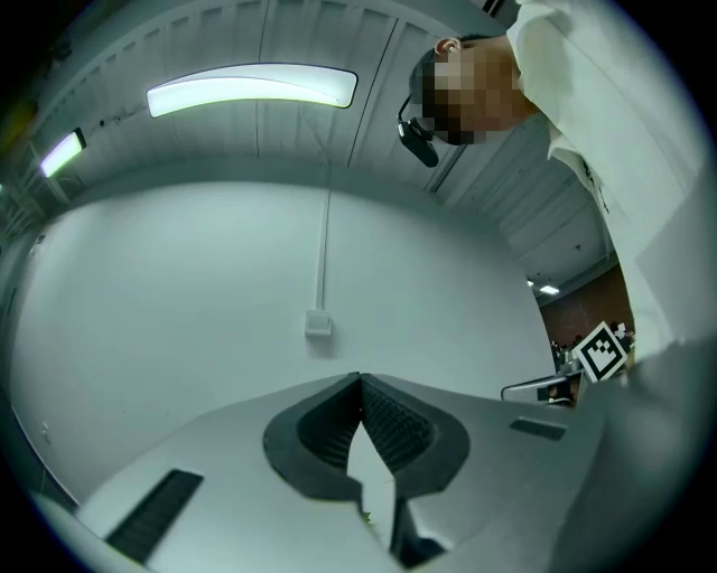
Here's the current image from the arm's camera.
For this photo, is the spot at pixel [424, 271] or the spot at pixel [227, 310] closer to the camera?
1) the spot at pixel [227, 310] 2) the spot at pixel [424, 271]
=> 1
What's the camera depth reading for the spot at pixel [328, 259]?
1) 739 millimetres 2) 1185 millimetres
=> 1
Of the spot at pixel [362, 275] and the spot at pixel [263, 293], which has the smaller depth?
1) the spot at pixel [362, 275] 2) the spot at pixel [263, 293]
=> 2
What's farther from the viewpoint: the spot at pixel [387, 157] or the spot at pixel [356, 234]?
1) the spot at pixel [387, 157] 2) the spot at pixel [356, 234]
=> 1
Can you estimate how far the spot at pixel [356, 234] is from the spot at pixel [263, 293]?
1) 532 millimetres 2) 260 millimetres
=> 1
